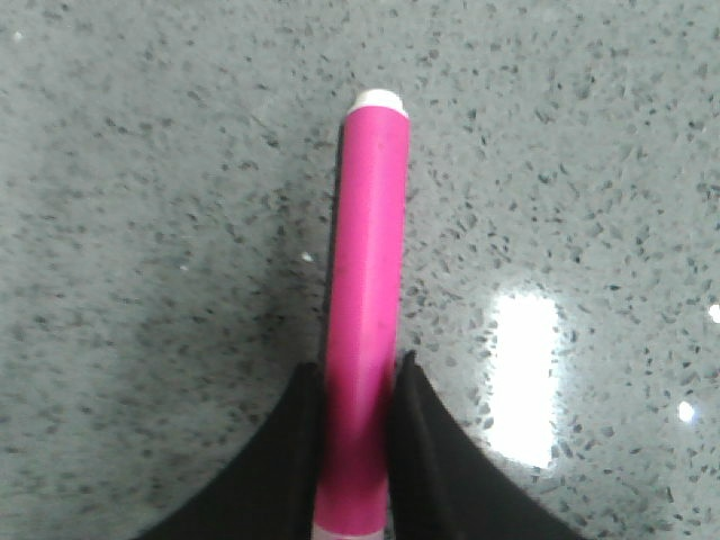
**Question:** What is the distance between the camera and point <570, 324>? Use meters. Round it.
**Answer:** 0.13 m.

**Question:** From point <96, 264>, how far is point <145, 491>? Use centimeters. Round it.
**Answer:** 6 cm.

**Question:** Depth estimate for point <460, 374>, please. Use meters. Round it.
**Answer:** 0.13 m.

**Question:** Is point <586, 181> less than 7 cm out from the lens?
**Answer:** Nope.

